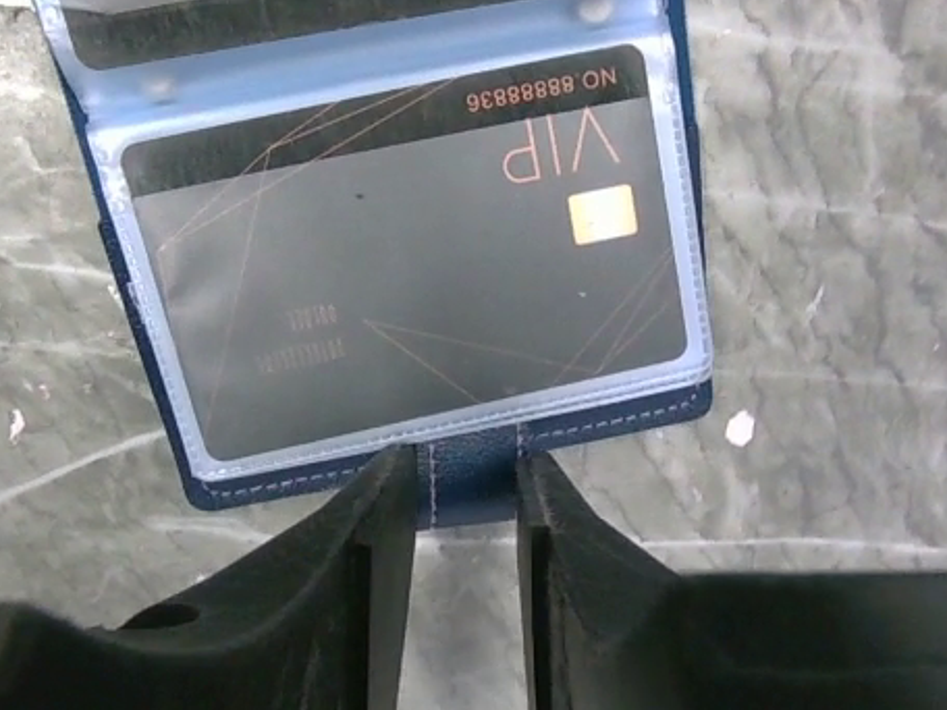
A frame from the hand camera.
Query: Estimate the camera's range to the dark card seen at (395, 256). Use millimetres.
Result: 135mm.
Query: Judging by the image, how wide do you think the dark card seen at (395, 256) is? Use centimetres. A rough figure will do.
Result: 5cm.
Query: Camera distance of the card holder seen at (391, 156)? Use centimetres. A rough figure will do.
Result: 13cm.
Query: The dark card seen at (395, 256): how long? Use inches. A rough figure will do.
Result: 3in.
